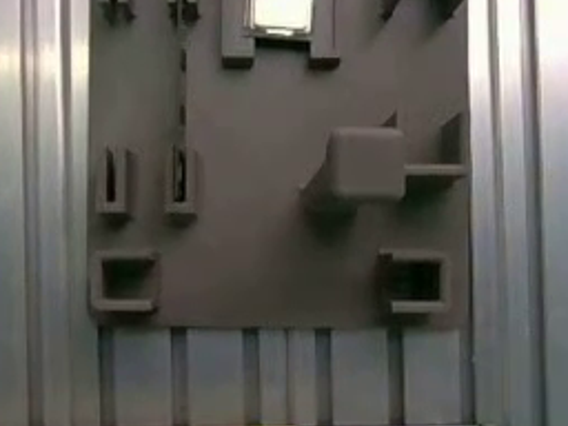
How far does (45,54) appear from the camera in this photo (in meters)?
0.49

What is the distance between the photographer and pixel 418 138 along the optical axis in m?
0.48

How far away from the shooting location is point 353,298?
477mm

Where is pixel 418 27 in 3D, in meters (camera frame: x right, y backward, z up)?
(0.073, -0.490, 0.100)

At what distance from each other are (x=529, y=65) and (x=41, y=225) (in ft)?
0.93

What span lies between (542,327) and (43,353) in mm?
276

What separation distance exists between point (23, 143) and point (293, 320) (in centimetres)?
17.7

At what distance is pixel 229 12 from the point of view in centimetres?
47.6

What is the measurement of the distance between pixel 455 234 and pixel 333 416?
119 mm

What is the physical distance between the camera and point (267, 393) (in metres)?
0.47

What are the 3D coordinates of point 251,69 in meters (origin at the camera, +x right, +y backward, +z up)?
(-0.018, -0.483, 0.077)

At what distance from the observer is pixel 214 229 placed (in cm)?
47.5

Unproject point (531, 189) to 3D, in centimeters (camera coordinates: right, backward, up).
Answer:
(13.7, -49.4, 1.2)

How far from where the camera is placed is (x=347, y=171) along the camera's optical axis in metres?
0.34

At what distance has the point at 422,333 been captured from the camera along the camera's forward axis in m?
0.48

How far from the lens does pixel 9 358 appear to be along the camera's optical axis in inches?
18.51

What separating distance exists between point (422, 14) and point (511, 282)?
155 mm

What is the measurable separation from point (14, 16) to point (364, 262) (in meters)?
0.24
